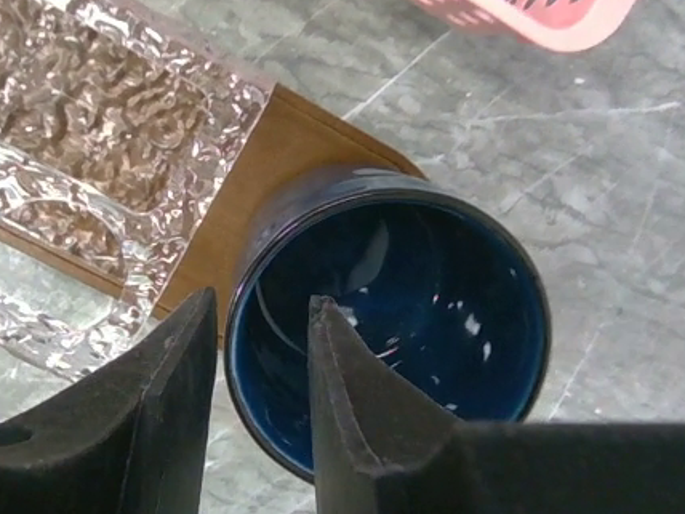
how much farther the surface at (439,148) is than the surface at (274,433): 3.9 inches
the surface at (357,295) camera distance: 10.4 inches
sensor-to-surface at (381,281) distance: 10.3 inches
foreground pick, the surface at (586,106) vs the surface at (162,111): the surface at (162,111)
